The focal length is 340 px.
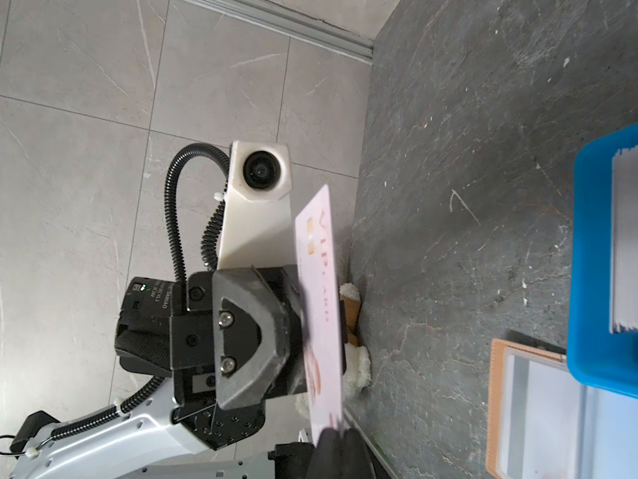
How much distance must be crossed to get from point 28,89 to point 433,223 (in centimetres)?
74.8

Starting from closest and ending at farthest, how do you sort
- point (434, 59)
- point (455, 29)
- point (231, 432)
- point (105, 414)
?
point (231, 432), point (105, 414), point (455, 29), point (434, 59)

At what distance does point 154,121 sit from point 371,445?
676mm

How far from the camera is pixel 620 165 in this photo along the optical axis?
16.7cm

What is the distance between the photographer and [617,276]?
0.529 ft

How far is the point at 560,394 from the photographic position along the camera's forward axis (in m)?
0.223

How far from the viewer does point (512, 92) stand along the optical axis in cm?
32.2

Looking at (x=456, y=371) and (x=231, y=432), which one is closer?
(x=231, y=432)

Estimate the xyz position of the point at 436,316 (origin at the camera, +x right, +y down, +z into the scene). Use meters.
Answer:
(0.139, 0.085, 0.389)

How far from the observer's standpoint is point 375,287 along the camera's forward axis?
568 millimetres

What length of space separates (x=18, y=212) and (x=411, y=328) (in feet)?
2.316

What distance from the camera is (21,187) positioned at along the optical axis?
2.162 feet

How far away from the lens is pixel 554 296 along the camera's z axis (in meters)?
0.247

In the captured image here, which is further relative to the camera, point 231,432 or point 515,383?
point 231,432

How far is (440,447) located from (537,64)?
0.361 m

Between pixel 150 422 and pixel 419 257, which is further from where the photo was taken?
pixel 419 257

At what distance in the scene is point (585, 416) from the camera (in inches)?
8.13

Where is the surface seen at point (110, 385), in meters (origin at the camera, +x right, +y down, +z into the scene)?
(-0.383, 0.254, 0.661)

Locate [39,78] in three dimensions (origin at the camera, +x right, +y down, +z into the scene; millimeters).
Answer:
(-505, -272, 674)

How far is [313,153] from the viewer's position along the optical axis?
0.763 metres

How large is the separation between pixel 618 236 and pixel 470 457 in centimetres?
24.1

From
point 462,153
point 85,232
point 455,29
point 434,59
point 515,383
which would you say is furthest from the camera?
point 85,232

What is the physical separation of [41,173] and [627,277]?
0.837 m
